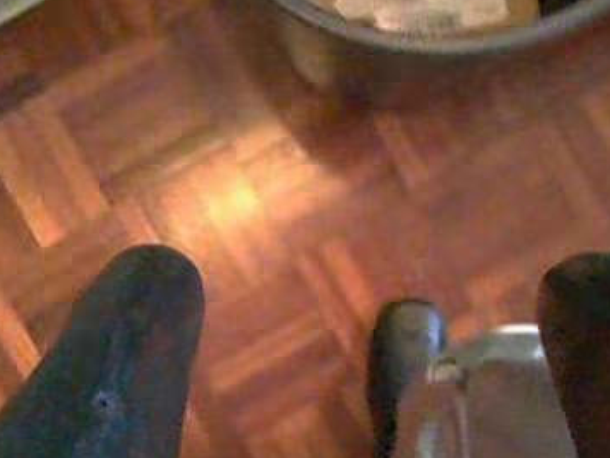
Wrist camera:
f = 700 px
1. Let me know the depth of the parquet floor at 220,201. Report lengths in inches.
25.7 in
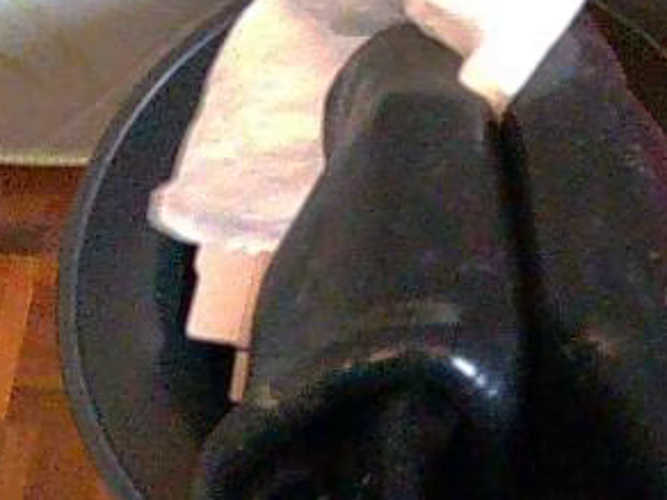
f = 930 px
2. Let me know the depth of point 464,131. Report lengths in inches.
2.5 in
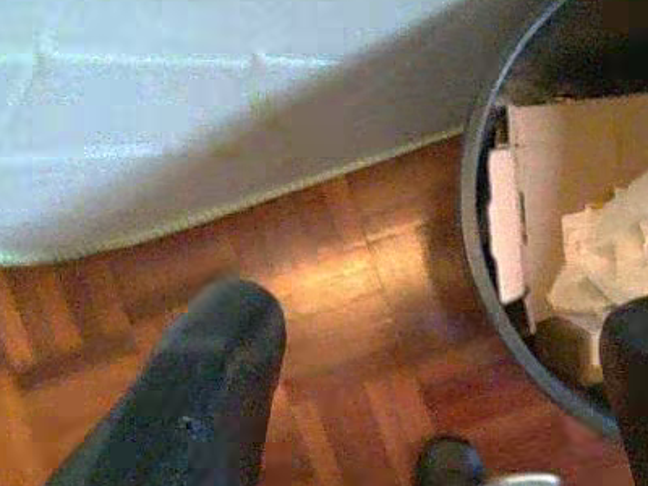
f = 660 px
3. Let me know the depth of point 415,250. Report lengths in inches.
24.4 in
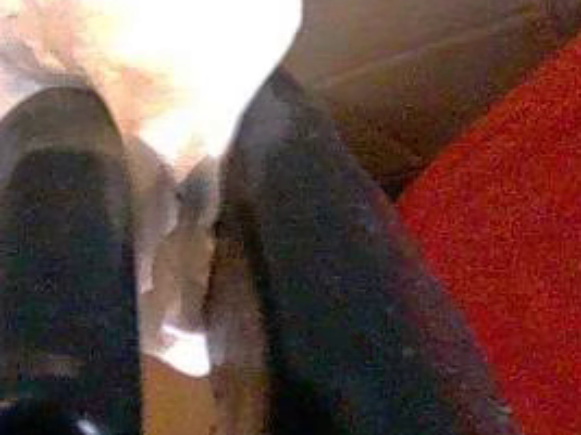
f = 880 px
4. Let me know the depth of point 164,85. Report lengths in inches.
3.0 in
